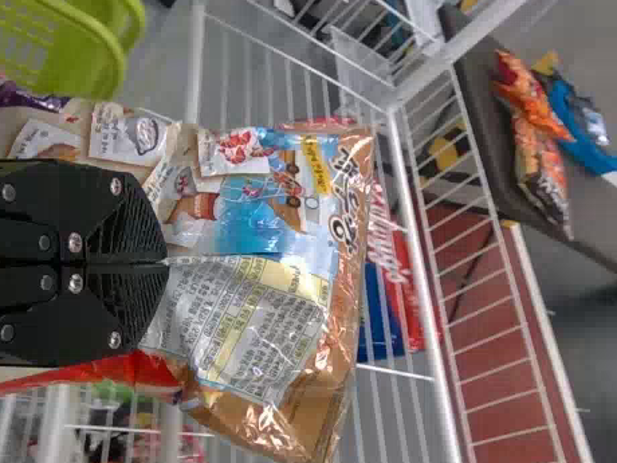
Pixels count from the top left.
Question: Okay, pixel (519, 97) versus pixel (601, 148): which one's closer to the camera?
Answer: Pixel (519, 97).

Question: I need to know which is nearer the camera, pixel (541, 18) or pixel (553, 180).
Answer: Pixel (553, 180).

Question: Compare pixel (534, 155) with pixel (554, 48): which one is closer to the camera?
Answer: Pixel (534, 155).

Question: What distance separates pixel (564, 108) from the camera? Round it. Don't use digits.
Answer: Five feet.

